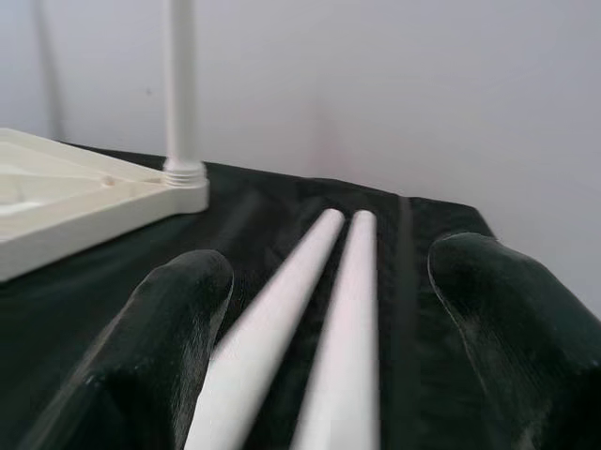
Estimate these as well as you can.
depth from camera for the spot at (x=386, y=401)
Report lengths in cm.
About 19.5 cm
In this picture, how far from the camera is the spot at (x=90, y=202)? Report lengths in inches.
About 15.7 in
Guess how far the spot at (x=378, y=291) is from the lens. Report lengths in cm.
About 29.1 cm
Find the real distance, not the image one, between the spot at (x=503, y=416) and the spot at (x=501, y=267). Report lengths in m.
About 0.028 m
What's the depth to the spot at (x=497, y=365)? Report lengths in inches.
About 2.8 in
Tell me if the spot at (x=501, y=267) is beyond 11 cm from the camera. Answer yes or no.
No
